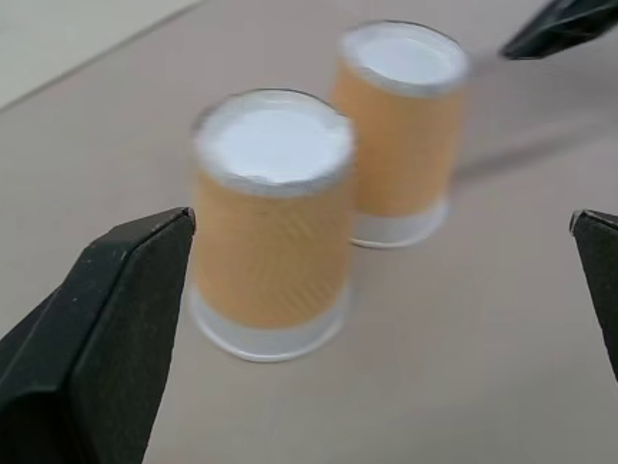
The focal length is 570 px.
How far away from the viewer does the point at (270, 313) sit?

That's 20.4 centimetres.

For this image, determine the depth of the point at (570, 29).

Somewhere near 20.9 centimetres.

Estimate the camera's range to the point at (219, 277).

Depth: 19.5 centimetres.

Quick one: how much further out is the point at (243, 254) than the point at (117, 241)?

The point at (243, 254) is farther by 10.4 centimetres.

